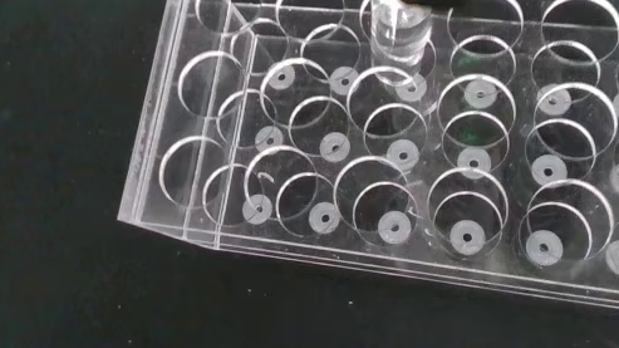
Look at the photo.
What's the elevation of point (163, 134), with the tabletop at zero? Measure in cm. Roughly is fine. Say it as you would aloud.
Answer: Six centimetres.
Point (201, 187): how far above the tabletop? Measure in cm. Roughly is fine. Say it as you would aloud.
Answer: Three centimetres.
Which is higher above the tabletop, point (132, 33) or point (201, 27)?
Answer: Point (201, 27).
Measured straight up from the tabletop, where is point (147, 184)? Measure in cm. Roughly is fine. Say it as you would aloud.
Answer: Seven centimetres.
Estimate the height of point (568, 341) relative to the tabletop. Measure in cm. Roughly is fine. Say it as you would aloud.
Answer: Zero centimetres.
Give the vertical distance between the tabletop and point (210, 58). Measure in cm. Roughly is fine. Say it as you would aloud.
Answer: Five centimetres.
